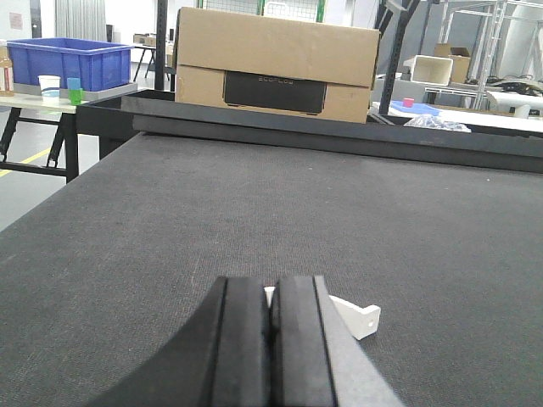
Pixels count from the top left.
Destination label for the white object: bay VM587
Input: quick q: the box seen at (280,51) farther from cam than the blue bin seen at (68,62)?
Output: no
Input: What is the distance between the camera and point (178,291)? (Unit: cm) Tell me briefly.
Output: Approximately 40.0 cm.
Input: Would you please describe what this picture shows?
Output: A dark gripper reaches over a black work surface with a white object partly hidden behind its fingers, while containers and other items sit in the background.
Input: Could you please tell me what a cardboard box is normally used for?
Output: Storing or shipping items
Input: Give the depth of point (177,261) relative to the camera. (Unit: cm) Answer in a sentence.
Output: The camera is 45.0 cm from point (177,261).
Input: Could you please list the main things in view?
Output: Gripper fingers, black surface, white object, cardboard box, blue bin, cups, bottle
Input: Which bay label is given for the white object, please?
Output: VM587
